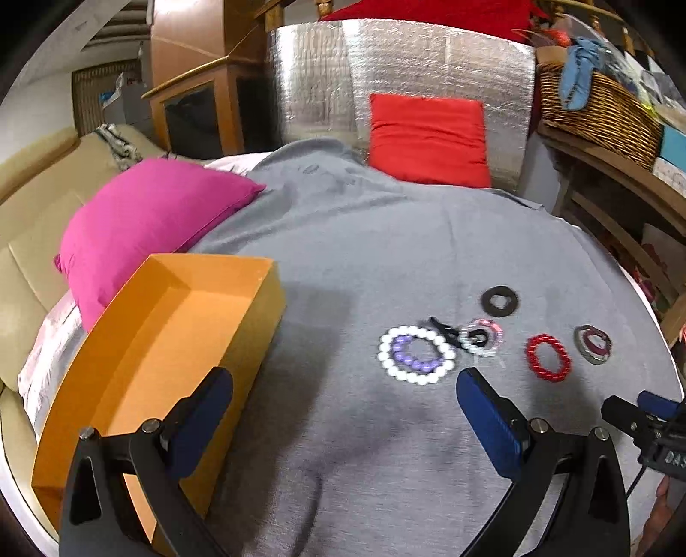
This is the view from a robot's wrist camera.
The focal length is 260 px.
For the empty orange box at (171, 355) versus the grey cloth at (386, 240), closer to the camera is the empty orange box.
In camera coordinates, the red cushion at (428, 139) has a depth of 704 millimeters.
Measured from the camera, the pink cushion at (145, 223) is 312 millimeters away.
